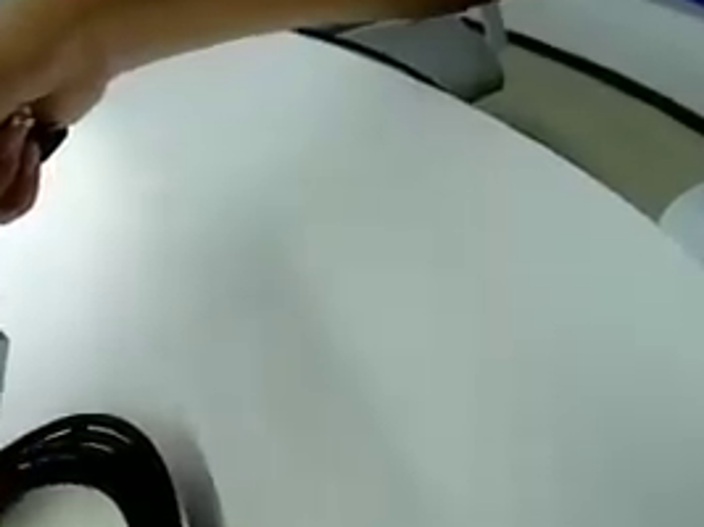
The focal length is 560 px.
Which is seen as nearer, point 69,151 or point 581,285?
point 581,285

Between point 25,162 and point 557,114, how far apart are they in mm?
1741

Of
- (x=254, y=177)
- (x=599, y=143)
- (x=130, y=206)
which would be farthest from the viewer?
(x=599, y=143)

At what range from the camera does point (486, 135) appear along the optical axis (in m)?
0.229

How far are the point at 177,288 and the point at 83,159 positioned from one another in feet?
0.767

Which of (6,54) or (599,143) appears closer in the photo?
(6,54)

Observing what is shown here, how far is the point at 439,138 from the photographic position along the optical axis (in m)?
0.239

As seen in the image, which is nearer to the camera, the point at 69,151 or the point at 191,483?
the point at 191,483

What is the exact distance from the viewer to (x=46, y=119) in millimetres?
171

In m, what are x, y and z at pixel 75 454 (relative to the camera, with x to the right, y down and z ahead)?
(-0.088, 0.061, 0.157)

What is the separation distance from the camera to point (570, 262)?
0.551 ft

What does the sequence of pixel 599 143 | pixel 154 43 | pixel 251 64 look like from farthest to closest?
pixel 599 143 > pixel 251 64 > pixel 154 43

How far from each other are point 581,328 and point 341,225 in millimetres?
100

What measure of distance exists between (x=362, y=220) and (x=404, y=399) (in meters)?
0.083

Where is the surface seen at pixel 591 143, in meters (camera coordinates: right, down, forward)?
(0.722, -0.372, 1.512)

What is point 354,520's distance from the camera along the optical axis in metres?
0.128

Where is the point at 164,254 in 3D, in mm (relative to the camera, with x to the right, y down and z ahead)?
(-84, -5, 244)

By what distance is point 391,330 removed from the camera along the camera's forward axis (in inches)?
6.69

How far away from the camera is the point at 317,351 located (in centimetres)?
17.3

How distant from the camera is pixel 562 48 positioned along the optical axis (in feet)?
5.985

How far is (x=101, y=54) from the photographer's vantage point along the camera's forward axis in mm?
168

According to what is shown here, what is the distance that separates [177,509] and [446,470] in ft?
0.238

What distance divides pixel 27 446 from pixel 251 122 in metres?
0.218
